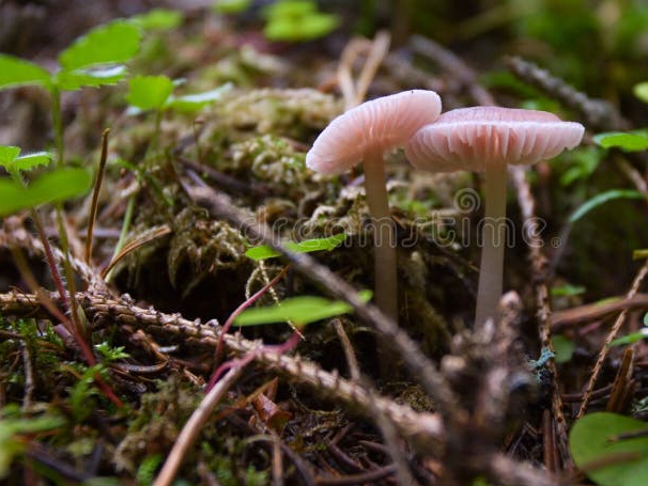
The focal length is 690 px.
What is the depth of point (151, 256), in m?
0.10
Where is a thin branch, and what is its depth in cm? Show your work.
Pixel: (542, 303)
Edge pixels: (521, 169), (566, 461)
Size in the image = √((566 − 521)² + (461 − 169)²) = 295 px
Real size ≈ 4.4 cm
Depth = focal length × real size / size in the image = 690 × 4.4 / 295 = 10.3 cm
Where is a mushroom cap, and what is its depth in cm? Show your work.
Pixel: (491, 138)
Edge pixels: (405, 146), (583, 129)
Size in the image = √((583 − 405)² + (146 − 129)²) = 179 px
Real size ≈ 2.3 cm
Depth = focal length × real size / size in the image = 690 × 2.3 / 179 = 8.9 cm
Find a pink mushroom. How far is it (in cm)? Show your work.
Pixel: (371, 150)
Edge pixels: (375, 98), (378, 306)
Size in the image = √((378 − 375)² + (306 − 98)²) = 208 px
Real size ≈ 2.8 cm
Depth = focal length × real size / size in the image = 690 × 2.8 / 208 = 9.3 cm
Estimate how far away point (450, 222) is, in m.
0.11
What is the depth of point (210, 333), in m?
0.08
